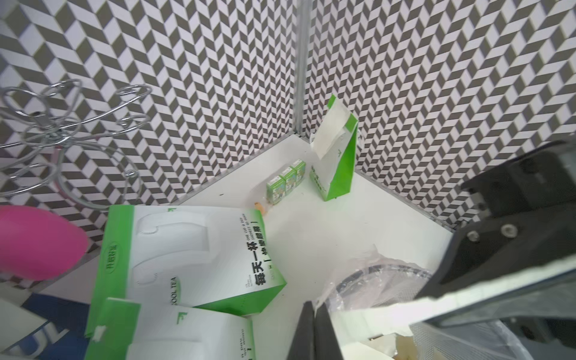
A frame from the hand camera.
Find the depth of pixel x=253, y=164.

706 millimeters from the camera.

How far is pixel x=115, y=261 from where the picture was taken?

The depth is 277 millimeters.

Estimate the extra distance from the camera to pixel x=139, y=184 compared with pixel x=162, y=249.

Pixel x=139, y=184 is farther by 181 millimeters.

